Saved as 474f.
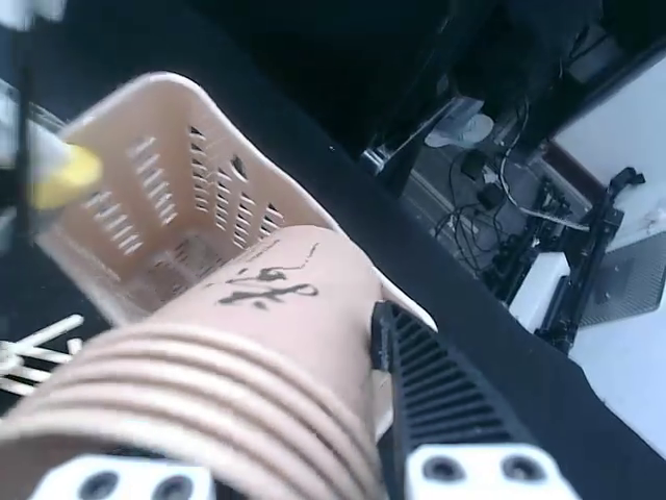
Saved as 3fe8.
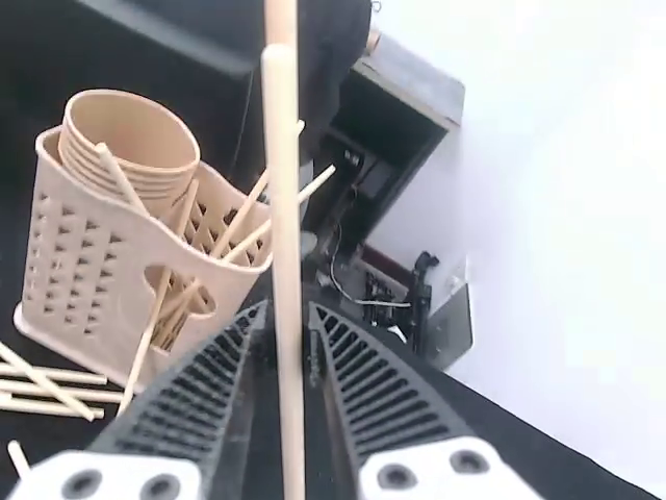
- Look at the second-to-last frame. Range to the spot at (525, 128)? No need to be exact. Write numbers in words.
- one hundred eight centimetres
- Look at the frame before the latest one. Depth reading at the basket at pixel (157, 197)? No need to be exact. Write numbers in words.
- twenty-six centimetres
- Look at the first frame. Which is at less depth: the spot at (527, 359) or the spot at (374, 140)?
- the spot at (527, 359)
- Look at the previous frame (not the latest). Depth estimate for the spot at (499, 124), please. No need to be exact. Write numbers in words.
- one hundred seven centimetres
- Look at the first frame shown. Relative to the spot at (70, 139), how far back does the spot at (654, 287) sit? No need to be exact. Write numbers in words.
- fifty-nine centimetres
